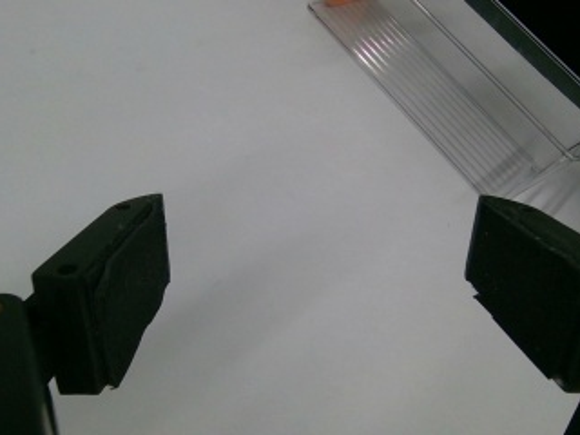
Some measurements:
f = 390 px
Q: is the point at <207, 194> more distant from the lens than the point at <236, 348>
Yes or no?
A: Yes
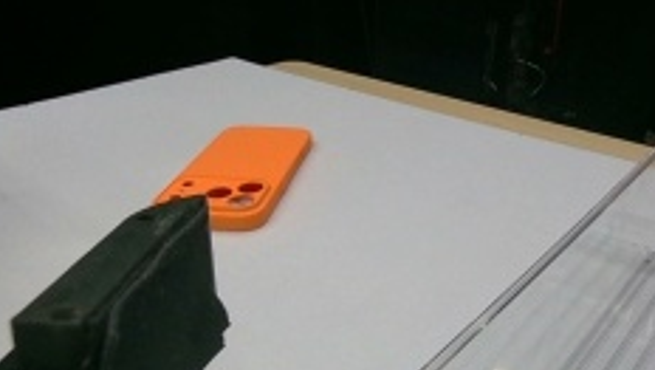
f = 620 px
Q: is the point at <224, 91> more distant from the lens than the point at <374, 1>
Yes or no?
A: No
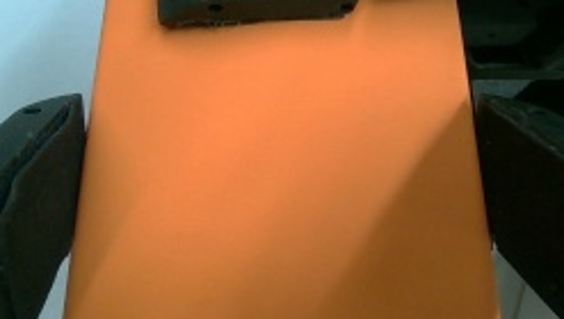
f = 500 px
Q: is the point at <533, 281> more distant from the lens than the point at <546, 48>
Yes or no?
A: No
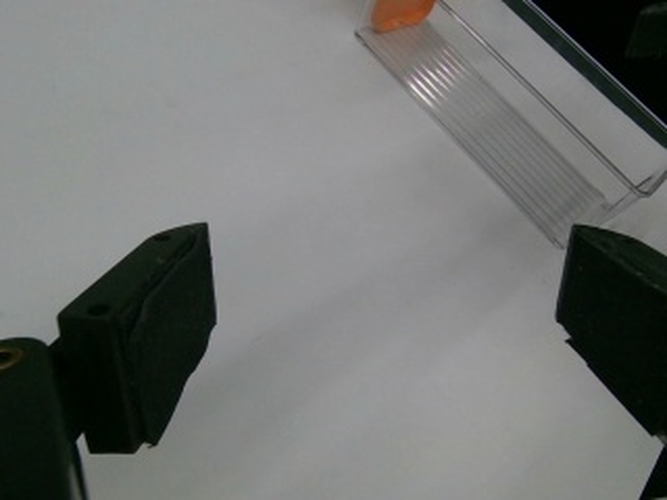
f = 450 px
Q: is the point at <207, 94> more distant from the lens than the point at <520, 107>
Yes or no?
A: No
